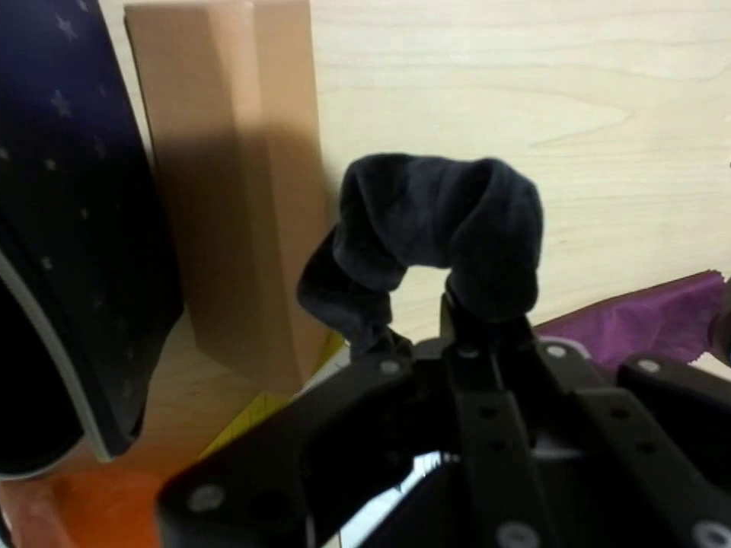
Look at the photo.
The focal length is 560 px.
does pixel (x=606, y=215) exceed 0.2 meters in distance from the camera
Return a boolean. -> True
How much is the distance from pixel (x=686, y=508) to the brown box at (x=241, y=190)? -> ~0.173 meters
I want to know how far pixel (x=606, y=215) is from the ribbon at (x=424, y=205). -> ~0.214 meters
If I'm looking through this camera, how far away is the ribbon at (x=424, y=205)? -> ~0.133 meters
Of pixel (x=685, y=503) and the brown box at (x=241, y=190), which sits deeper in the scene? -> The brown box at (x=241, y=190)
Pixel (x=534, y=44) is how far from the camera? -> ~0.259 meters
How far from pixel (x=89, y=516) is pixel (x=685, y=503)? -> ~0.318 meters
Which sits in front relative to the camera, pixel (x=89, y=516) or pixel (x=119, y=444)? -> Pixel (x=119, y=444)
